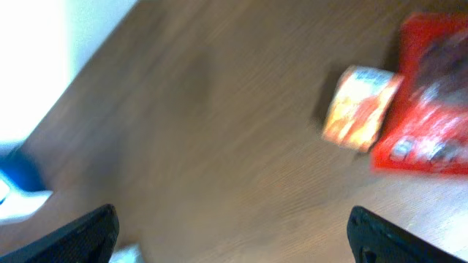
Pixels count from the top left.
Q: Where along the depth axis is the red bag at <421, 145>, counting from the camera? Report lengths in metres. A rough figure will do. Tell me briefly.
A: Somewhere near 0.25 m.
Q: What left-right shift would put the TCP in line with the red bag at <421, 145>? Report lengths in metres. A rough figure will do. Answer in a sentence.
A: My estimate is 0.20 m to the right.
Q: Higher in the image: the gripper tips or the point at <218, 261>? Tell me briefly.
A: In the image, the gripper tips appear higher than the point at <218, 261>.
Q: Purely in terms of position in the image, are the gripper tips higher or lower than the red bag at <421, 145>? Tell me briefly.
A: The gripper tips are lower in the image.
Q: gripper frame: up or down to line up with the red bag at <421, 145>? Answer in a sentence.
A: Go down.
